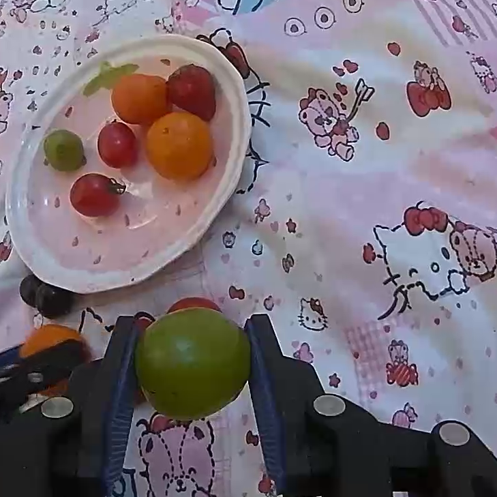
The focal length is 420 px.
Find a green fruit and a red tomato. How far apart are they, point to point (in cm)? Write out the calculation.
Green fruit: at (193, 360), depth ≈ 10.2 cm
Red tomato: at (116, 144), depth ≈ 28.3 cm
Difference across the image ≈ 10.2 cm
Depth difference = 28.3 - 10.2 = 18.1 cm
Straight-line distance = sqrt(difference across the image^2 + depth difference^2) = sqrt(10.2^2 + 18.1^2) = 20.8 cm
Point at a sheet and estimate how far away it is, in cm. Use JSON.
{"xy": [488, 37], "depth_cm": 18.0}
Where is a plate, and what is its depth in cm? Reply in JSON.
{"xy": [86, 255], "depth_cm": 28.0}
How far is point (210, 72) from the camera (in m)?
0.27
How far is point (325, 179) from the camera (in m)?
0.22
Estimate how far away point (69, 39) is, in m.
0.36
